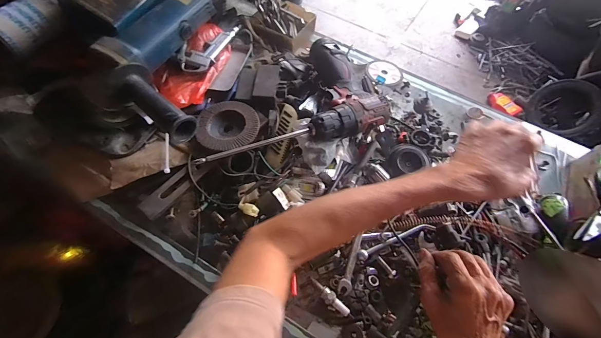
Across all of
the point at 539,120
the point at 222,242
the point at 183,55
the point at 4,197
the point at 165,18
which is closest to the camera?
the point at 222,242

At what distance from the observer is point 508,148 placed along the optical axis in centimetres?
29.3

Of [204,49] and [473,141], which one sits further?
[204,49]

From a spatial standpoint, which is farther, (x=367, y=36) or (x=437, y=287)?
(x=367, y=36)

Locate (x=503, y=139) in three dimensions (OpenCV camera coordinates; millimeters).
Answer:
(213, -31, 302)

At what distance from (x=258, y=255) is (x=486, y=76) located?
250.0 centimetres

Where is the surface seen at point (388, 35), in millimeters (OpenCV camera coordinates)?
(688, -1046, 2259)

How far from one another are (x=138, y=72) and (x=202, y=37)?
16.0 centimetres

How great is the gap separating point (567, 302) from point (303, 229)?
370mm

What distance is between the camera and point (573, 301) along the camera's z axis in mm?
368

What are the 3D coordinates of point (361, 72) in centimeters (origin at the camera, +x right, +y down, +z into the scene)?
(12.1, -19.3, 57.2)

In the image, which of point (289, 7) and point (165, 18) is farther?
point (289, 7)

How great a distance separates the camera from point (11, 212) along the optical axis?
115.8cm

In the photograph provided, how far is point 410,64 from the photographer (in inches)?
83.85

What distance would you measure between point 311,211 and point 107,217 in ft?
1.041

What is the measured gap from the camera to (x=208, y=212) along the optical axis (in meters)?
0.412

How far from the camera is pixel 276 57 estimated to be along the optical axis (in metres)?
0.552

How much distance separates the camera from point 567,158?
0.520m

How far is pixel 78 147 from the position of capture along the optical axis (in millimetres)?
443

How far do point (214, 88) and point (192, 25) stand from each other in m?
0.106

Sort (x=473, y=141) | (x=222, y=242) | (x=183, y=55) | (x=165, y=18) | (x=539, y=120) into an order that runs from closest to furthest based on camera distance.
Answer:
(x=473, y=141)
(x=222, y=242)
(x=165, y=18)
(x=183, y=55)
(x=539, y=120)

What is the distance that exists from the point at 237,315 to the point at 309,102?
0.371 meters

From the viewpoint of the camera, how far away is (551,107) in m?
2.008
